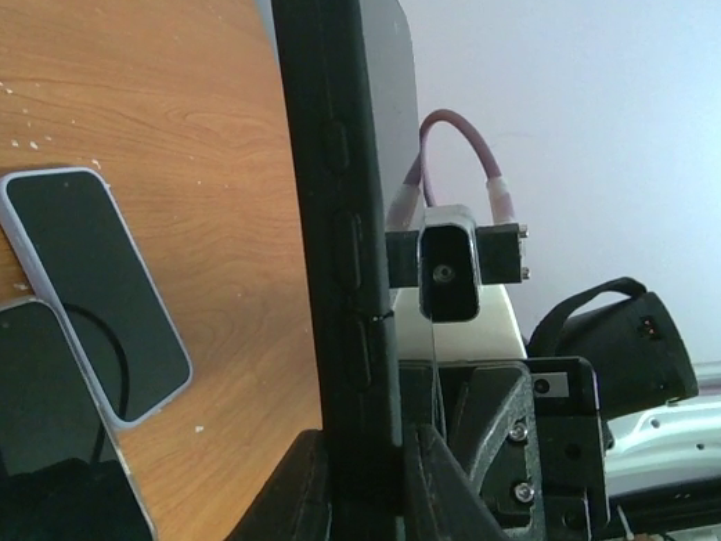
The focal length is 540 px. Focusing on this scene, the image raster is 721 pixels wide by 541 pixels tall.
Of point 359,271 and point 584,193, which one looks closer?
point 359,271

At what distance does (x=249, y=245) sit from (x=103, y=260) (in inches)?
7.79

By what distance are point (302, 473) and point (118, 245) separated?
297 mm

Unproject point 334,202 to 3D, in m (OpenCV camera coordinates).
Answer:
(-0.004, -0.009, 0.073)

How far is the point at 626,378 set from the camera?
26.0cm

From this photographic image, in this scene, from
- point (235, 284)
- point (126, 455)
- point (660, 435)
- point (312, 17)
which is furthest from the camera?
point (235, 284)

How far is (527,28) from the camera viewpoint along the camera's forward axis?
0.698 meters

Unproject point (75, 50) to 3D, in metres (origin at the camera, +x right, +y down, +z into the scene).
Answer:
(-0.201, -0.155, 0.375)

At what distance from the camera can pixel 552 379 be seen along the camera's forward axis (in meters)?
0.212

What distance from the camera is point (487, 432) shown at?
0.545 ft

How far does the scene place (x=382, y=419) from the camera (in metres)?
0.077

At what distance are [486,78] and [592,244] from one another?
0.263 metres

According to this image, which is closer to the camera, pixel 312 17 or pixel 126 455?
pixel 312 17

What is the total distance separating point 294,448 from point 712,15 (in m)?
0.774

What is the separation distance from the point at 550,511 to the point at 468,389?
0.194 ft

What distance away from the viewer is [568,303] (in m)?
0.302

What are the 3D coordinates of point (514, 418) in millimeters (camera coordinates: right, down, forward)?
(51, 49, 181)

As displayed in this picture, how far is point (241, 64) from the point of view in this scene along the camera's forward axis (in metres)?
0.633

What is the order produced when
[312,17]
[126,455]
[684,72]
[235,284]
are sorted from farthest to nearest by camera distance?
[684,72] → [235,284] → [126,455] → [312,17]

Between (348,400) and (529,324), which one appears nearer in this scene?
(348,400)

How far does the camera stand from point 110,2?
43.1 cm

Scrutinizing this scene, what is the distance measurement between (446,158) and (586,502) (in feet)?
1.960

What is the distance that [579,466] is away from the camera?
0.682ft
